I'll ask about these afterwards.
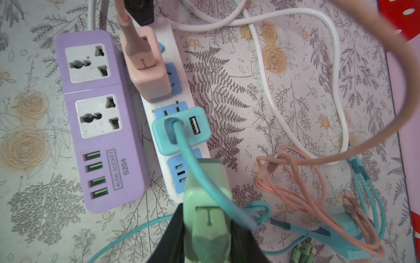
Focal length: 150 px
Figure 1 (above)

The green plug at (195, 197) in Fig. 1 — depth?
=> The depth is 2.9 inches.
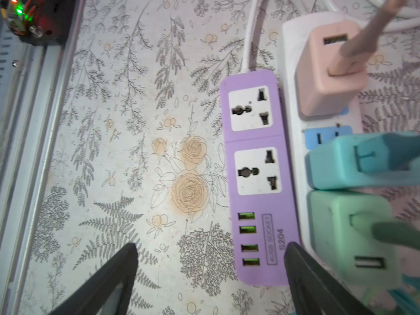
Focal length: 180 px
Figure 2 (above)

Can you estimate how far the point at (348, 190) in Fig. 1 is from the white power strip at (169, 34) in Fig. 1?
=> 12.5 inches
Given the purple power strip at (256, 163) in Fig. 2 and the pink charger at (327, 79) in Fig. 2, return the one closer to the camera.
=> That's the pink charger.
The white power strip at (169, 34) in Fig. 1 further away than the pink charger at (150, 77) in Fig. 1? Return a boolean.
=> true
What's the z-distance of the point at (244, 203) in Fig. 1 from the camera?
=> I'd say 7.3 inches.
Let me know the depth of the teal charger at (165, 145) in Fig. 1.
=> Around 4.0 inches.
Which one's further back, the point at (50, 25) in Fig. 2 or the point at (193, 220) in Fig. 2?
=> The point at (50, 25) in Fig. 2 is the more distant one.
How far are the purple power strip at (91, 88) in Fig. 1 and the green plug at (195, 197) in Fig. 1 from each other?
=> 5.5 inches or so.
